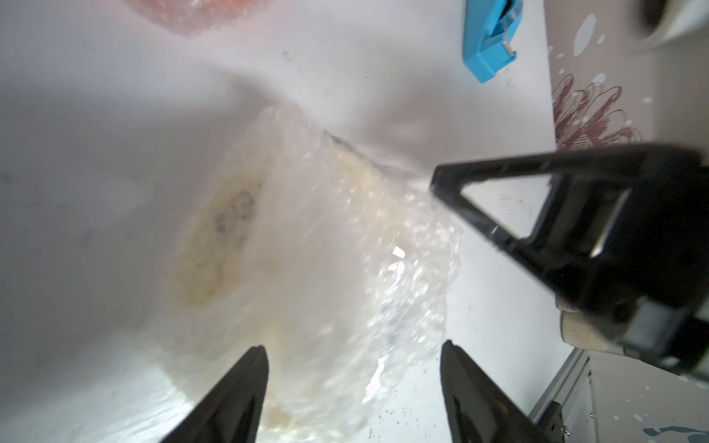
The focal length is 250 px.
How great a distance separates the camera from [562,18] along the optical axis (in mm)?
522

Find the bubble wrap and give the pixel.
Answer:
[345, 249]

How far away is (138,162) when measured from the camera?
11.2 centimetres

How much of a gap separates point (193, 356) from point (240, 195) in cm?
7.9

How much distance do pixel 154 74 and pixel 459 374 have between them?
6.76 inches

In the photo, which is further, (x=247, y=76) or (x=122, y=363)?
(x=247, y=76)

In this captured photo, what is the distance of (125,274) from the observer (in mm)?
109

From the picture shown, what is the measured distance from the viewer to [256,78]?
0.144m

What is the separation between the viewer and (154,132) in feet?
0.378

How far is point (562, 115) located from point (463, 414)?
0.681 m

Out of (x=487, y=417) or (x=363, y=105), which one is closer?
(x=487, y=417)

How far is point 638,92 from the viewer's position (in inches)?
18.04

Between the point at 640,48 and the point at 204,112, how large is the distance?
0.728 meters

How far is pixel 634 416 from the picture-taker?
1.606 feet

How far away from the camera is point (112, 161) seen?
107 mm

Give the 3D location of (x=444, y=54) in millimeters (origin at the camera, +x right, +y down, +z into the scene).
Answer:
(97, -163, 264)

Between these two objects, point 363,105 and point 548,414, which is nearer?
point 363,105

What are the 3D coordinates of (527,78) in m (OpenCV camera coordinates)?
(0.292, -0.218, 0.414)
